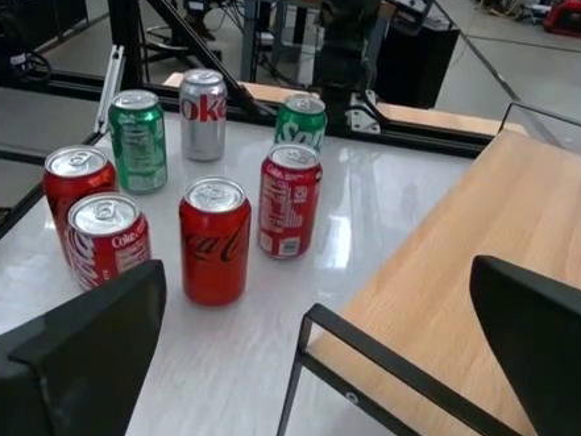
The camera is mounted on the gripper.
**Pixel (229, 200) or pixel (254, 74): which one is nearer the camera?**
pixel (229, 200)

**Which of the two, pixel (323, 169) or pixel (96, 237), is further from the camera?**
pixel (323, 169)

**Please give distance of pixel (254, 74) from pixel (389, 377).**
251.4 cm

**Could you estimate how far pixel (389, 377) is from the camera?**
22.6 cm

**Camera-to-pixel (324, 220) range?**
56.3 cm

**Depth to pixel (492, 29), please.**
470.7 cm

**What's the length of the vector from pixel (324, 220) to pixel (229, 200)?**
21.8 cm

